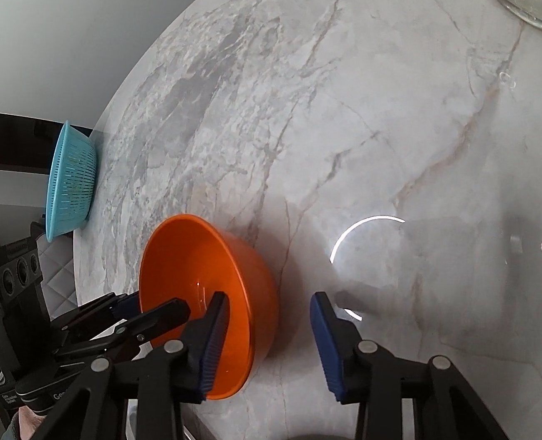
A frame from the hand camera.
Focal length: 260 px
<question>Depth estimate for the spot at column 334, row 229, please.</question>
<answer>13.8 centimeters</answer>
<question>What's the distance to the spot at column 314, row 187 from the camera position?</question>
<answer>14.7 centimeters</answer>
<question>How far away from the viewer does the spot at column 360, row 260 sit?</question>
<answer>12.8 centimeters</answer>
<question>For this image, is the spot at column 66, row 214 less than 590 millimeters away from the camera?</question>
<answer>Yes</answer>
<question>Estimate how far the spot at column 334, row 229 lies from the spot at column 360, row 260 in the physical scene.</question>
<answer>2.3 centimeters</answer>
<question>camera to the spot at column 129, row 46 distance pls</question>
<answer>64.1 centimeters</answer>
